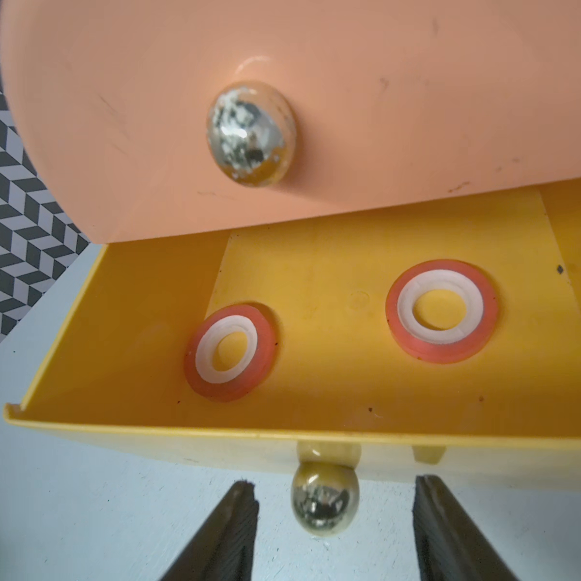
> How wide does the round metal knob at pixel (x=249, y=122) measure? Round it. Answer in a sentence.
Measured across, the round metal knob at pixel (x=249, y=122) comes to 0.02 m.
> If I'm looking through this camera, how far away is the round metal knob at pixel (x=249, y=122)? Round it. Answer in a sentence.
From the viewpoint of this photo, the round metal knob at pixel (x=249, y=122) is 0.07 m away.
